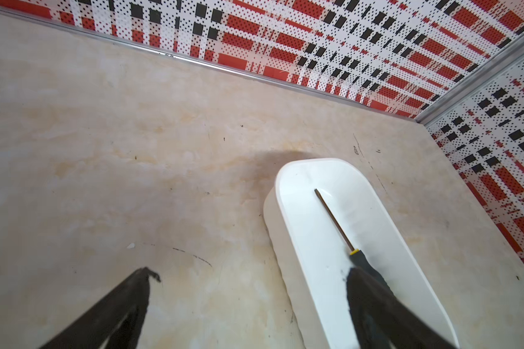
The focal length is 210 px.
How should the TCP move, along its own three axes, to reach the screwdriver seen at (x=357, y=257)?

16.2 cm right, 15.7 cm down, 14.3 cm forward.

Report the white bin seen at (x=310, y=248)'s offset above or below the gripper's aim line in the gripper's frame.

13.5 cm down.

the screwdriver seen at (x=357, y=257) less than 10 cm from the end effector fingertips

No.

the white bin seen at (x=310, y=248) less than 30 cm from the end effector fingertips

Yes.

